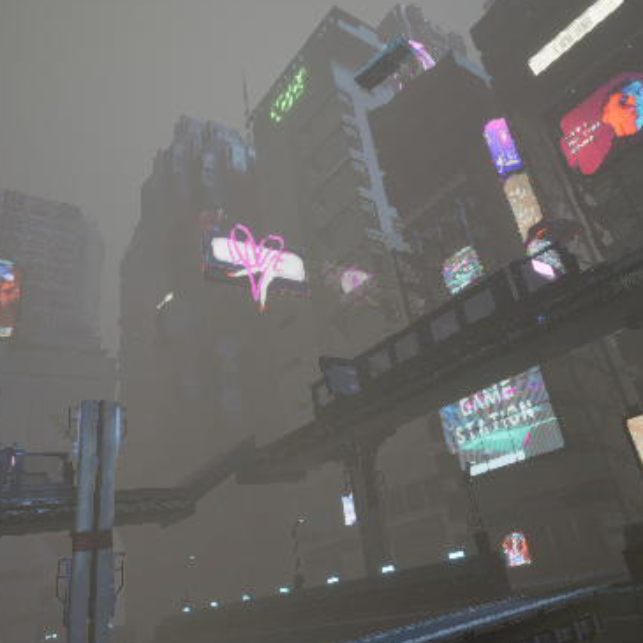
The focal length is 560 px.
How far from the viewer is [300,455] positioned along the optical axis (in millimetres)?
45281

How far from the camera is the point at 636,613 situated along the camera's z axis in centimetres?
2244

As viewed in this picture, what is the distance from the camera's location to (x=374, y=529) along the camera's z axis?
4093 centimetres

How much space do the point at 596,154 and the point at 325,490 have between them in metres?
44.5

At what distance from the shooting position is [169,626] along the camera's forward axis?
186 ft

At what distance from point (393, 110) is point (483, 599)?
44.1m

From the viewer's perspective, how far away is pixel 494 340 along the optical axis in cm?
3008

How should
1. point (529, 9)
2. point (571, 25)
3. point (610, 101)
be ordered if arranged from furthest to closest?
point (529, 9) → point (571, 25) → point (610, 101)

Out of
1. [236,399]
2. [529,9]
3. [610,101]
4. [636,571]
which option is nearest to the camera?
[636,571]

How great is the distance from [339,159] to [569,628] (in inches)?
2296

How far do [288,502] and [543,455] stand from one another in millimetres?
44996

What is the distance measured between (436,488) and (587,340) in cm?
2541

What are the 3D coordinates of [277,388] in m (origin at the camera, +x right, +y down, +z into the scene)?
(-5.94, 9.01, 81.47)

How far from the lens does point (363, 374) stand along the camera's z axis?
126ft

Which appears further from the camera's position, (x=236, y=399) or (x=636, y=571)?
(x=236, y=399)

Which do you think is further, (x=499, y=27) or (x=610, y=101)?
(x=499, y=27)

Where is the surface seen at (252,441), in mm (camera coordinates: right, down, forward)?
(-5228, 9149, 45794)

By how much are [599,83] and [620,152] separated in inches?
263

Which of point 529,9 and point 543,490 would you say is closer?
point 543,490

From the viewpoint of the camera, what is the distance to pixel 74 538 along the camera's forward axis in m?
35.3

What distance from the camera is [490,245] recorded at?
44.5 m

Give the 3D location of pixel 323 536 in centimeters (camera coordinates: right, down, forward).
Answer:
(45, 2280, 6329)

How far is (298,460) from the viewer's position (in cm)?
4703
